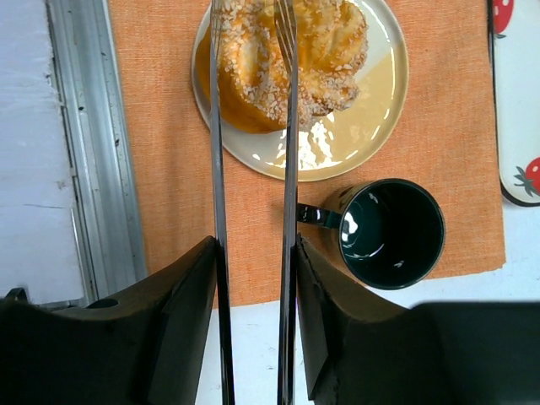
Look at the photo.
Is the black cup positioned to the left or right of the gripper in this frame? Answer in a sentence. The lateral correction needed for the black cup is to the right.
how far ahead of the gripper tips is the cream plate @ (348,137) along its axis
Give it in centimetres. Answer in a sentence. The cream plate @ (348,137) lies ahead of the gripper tips, along the gripper axis, by 18.0cm.
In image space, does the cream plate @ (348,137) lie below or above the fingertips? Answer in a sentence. The cream plate @ (348,137) appears above the fingertips in the picture.
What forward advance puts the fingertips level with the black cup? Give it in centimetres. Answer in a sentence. Depth-wise, along the approach, the black cup lies in front of the fingers by 11.7cm.
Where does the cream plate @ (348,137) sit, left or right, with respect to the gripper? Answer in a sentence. Relative to my fingers, the cream plate @ (348,137) is on my right.
